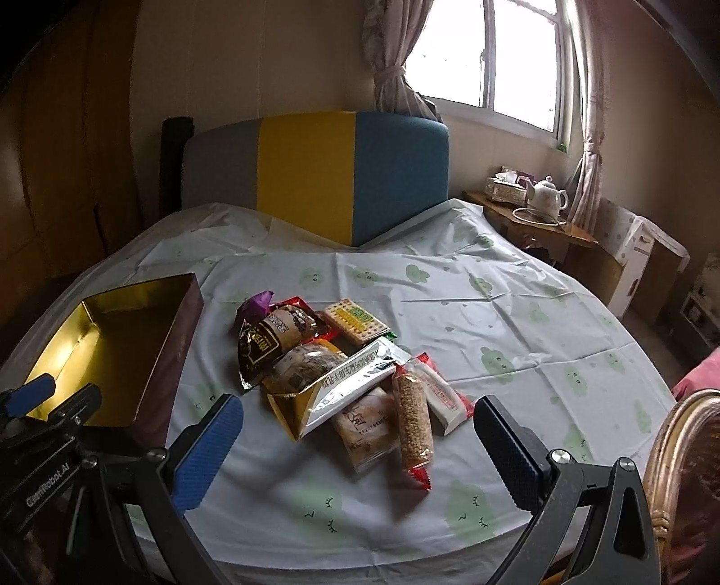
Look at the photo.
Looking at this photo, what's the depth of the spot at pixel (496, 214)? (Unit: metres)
Around 0.910 metres.
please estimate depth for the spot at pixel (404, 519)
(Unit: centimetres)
Around 17.2 centimetres.
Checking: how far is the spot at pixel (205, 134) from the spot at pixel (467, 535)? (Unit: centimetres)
Around 137.5 centimetres.
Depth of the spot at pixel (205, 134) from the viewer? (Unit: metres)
Around 0.856 metres.
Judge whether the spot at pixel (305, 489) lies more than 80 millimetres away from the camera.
Yes.
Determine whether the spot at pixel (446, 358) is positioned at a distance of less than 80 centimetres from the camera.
Yes.
